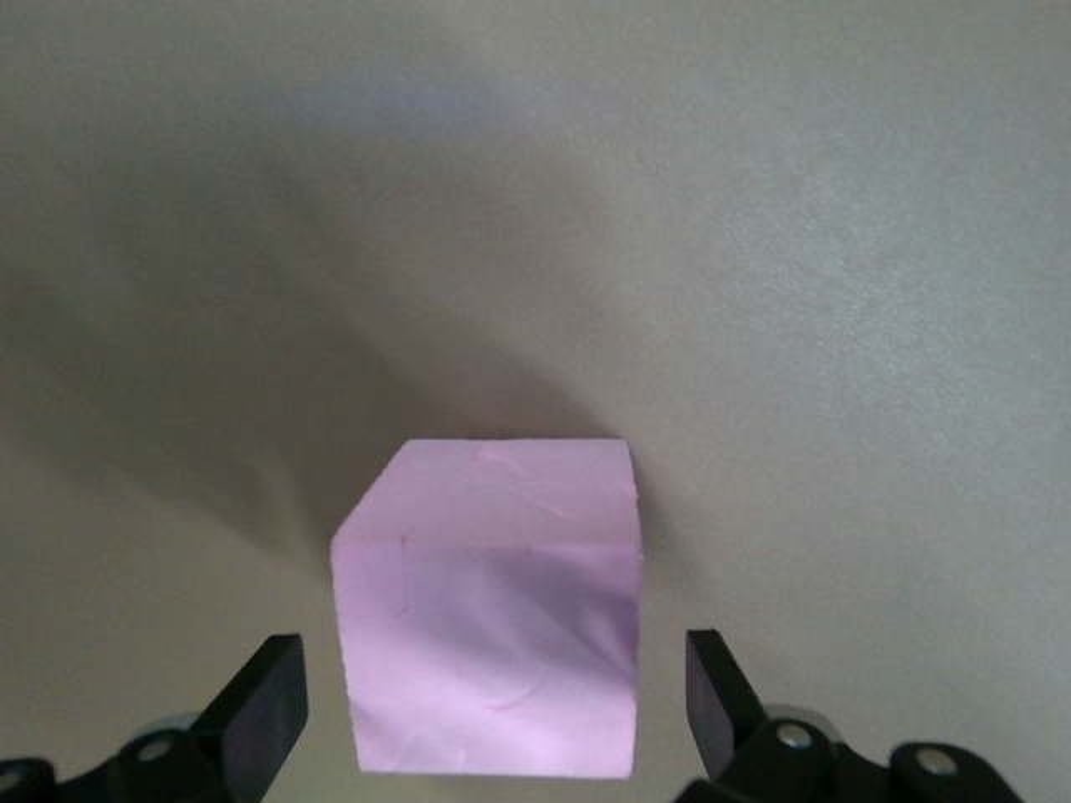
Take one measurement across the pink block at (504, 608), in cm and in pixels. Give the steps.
Physical size ≈ 5.9 cm
Edge pixels: (337, 608), (636, 608)
Size in pixels = 636 − 337 = 299 px
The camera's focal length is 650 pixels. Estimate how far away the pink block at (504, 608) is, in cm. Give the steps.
Depth = focal length × physical size ÷ size in pixels = 650 × 5.9 ÷ 299 = 12.8 cm
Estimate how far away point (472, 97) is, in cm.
15.6
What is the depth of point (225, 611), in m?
0.202
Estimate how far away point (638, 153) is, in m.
0.157
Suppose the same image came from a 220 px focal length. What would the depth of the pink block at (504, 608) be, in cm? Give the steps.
Depth = focal length × physical size ÷ size in pixels = 220 × 5.9 ÷ 299 = 4.3 cm
